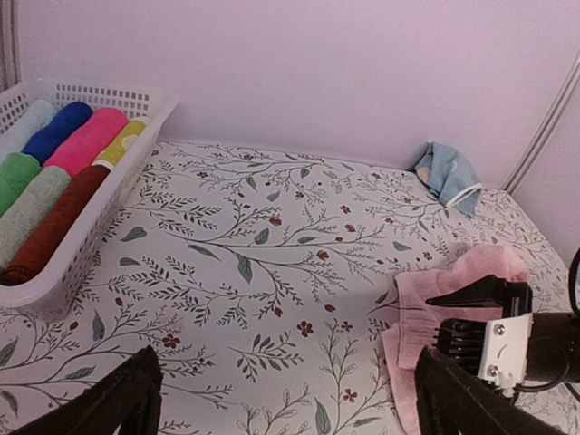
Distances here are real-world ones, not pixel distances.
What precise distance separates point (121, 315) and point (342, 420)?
0.710 ft

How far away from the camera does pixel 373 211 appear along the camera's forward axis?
46.8 centimetres

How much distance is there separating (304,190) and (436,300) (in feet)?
0.853

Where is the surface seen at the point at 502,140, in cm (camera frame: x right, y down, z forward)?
(55.0, -18.6, 64.5)

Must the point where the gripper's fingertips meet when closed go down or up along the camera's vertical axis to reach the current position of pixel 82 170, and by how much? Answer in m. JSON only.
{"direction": "up", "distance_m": 0.095}

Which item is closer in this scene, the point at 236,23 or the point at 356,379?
the point at 356,379

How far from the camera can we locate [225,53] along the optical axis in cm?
41.6

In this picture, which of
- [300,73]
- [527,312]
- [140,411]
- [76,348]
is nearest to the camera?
[140,411]

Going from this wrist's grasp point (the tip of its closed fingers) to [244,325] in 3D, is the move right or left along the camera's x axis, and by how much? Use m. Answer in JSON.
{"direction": "left", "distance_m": 0.041}

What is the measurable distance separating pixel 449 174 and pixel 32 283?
2.048 feet

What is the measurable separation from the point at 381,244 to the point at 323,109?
0.837 ft

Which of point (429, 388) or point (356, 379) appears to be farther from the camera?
point (356, 379)

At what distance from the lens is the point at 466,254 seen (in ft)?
1.325

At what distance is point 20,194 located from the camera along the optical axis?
0.223 m

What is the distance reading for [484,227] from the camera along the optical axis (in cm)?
53.9

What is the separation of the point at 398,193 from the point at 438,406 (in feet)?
1.601

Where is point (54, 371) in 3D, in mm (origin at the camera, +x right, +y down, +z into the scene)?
(-193, 131, 183)

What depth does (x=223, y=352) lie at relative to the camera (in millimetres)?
249

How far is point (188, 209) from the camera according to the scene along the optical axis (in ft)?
1.204

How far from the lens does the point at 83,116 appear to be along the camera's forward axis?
343 millimetres

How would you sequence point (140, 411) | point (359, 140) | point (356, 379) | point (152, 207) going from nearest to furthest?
point (140, 411) → point (356, 379) → point (152, 207) → point (359, 140)

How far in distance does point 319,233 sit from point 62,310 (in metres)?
0.306

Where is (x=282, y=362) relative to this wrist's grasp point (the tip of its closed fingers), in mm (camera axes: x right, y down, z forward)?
(-5, 82, 161)

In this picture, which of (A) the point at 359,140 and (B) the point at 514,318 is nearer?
(B) the point at 514,318

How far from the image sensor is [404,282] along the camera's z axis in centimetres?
35.2

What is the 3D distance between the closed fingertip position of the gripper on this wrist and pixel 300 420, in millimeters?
172

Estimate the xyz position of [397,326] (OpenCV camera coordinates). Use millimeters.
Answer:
(114, 118, 293)
